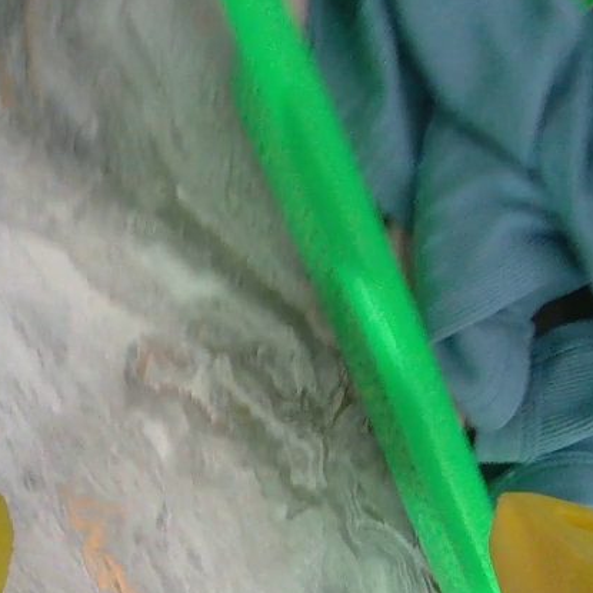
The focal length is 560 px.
Is the strip of image to the left of the fabric at pixel (519, 119) narrower than the strip to its right?
Answer:
no
Should a planner that only sees the right half of the picture be able to grasp the fabric at pixel (519, 119)?
Answer:
yes
